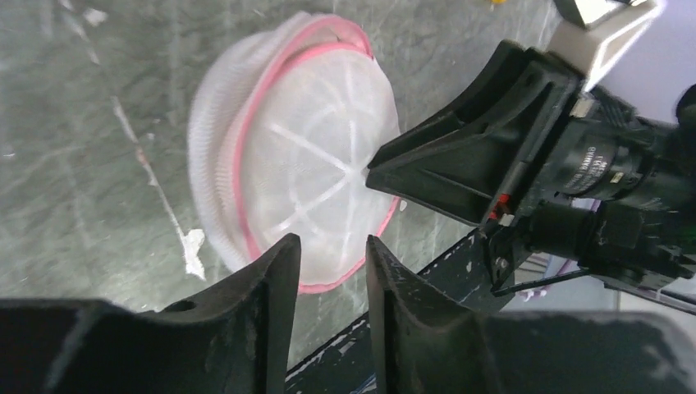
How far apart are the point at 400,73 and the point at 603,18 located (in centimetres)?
14.2

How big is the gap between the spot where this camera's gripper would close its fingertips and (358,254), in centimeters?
12.0

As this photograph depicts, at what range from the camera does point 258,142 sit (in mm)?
196

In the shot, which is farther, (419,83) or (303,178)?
(419,83)

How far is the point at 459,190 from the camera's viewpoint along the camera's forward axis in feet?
0.749

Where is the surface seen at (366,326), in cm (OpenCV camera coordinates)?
(1.7, 11.2, 31.2)

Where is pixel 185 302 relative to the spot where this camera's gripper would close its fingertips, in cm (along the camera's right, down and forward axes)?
(-3.0, 0.6, -7.0)

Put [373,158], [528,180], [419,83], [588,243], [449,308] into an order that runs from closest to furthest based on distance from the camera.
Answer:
[449,308] → [528,180] → [373,158] → [419,83] → [588,243]

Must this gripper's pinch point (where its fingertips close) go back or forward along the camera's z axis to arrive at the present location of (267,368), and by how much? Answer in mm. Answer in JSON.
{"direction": "back", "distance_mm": 55}

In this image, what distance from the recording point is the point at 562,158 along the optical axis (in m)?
0.197

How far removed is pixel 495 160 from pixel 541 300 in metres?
0.401

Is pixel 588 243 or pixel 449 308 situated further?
pixel 588 243

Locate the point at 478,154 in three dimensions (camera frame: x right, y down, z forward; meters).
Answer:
(0.079, -0.027, 0.212)

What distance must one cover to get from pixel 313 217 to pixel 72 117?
0.441 ft

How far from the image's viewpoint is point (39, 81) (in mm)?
163

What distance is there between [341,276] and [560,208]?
301 millimetres

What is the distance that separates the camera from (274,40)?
0.202 m

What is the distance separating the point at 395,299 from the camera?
81 millimetres

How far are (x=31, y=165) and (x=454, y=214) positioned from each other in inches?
9.06

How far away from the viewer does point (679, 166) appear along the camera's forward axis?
205 mm

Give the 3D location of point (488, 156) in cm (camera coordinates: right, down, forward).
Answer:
(8.5, -2.6, 21.1)

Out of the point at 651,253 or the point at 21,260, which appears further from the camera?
the point at 651,253

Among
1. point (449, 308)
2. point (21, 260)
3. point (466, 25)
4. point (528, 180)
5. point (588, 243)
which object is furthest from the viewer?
point (588, 243)

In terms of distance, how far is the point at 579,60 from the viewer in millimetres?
186

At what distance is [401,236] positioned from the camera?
32.2 centimetres

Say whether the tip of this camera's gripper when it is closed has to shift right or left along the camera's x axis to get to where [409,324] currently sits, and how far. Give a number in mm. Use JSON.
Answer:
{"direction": "right", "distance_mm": 17}

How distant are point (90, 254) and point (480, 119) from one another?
0.740 feet
